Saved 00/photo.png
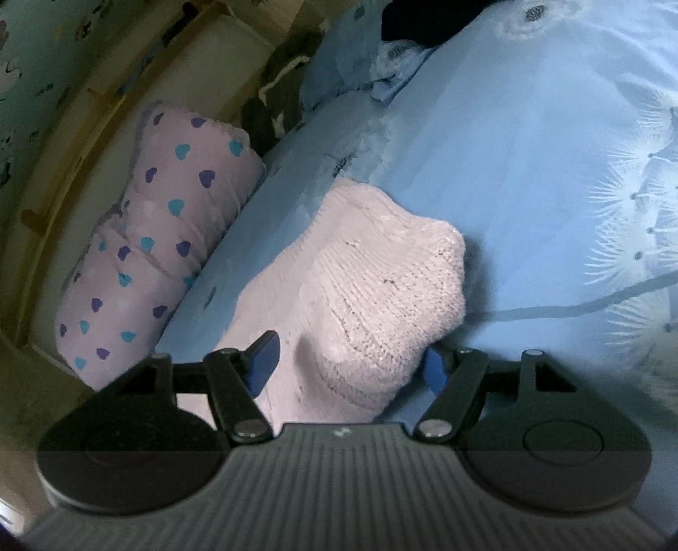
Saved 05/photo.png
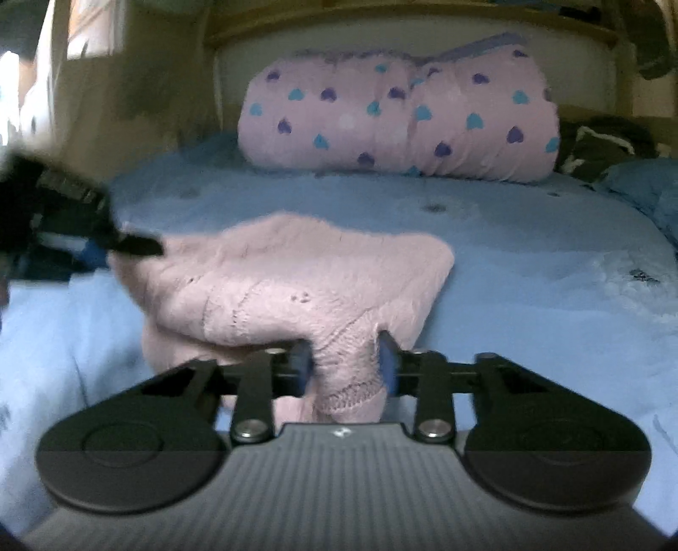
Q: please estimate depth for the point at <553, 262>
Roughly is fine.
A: about 13 inches
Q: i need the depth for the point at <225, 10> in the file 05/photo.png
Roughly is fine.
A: about 44 inches
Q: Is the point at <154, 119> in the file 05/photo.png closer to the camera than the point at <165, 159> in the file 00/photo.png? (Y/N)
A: N
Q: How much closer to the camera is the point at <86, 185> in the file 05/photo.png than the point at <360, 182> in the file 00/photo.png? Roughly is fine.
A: 7 inches
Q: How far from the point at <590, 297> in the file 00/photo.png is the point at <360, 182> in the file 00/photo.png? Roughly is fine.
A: about 10 inches
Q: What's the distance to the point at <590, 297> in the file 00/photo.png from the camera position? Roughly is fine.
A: about 4 inches
